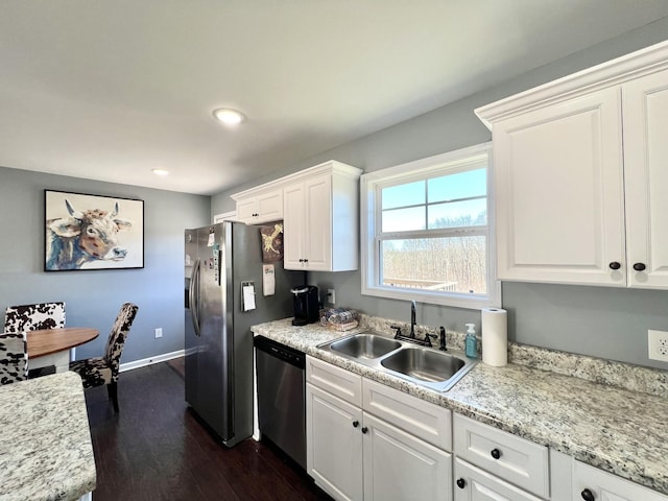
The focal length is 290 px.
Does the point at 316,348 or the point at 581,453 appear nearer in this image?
the point at 581,453

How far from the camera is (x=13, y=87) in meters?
1.60

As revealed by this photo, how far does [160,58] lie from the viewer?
4.61 feet

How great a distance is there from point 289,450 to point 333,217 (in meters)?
1.69

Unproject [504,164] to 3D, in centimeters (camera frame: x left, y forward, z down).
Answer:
(-81, 136, -41)

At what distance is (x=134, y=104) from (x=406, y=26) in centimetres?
168

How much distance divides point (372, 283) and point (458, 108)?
4.49ft

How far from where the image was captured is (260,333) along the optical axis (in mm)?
2242

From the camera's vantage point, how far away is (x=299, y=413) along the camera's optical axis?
1.95m

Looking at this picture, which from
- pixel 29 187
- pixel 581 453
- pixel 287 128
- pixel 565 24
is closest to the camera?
pixel 581 453

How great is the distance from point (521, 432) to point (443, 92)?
1.76 meters

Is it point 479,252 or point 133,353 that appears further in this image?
point 133,353

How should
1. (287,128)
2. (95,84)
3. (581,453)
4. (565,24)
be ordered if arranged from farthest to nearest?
(287,128) → (95,84) → (565,24) → (581,453)

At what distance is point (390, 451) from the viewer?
1.41m

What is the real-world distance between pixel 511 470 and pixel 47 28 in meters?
2.57

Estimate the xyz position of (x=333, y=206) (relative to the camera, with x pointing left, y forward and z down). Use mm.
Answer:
(4, 2152, -334)

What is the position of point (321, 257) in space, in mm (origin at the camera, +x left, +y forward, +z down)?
(93, 2203, 52)

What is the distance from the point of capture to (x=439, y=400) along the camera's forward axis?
1222 millimetres

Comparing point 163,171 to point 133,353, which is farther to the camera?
point 133,353

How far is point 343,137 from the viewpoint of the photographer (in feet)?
7.84

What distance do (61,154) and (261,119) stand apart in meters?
2.11

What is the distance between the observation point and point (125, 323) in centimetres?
271

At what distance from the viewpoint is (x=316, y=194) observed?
7.35 feet
